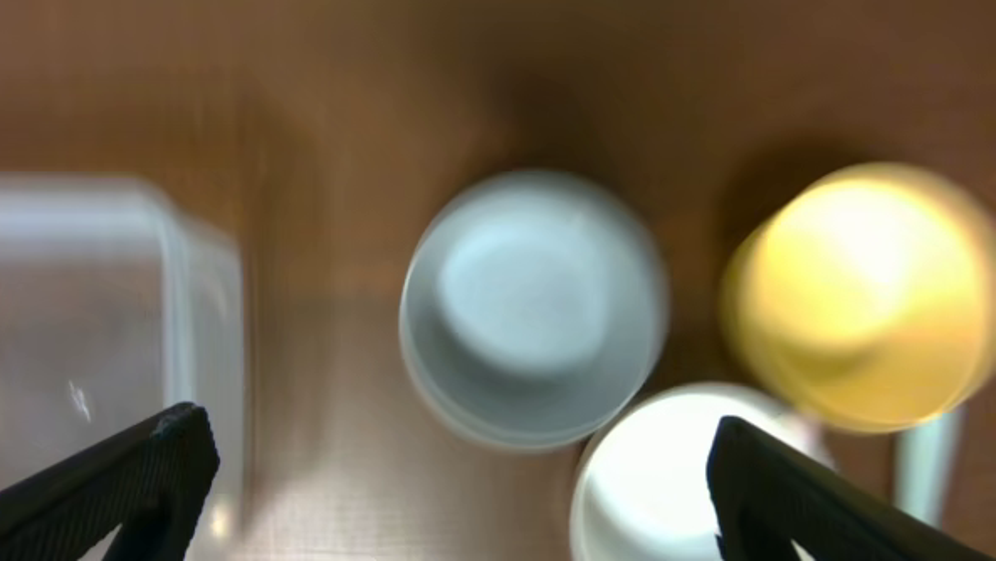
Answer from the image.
In the photo, is the container @ (83, 284) right or left of the white bowl @ (534, 306)? Answer: Left
Is the straight-line separation between the yellow cup and the gripper's fingertips at most 10 cm? Answer: No
